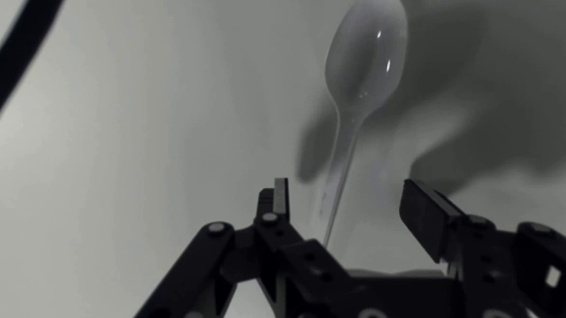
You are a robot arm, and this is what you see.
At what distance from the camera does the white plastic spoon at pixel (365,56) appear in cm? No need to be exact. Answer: 16 centimetres
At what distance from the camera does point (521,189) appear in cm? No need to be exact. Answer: 15 centimetres
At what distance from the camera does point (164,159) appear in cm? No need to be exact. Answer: 20 centimetres
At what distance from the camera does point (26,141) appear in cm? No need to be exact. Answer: 22 centimetres
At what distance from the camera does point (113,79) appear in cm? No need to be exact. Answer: 20 centimetres
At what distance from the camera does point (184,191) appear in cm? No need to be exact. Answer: 20 centimetres
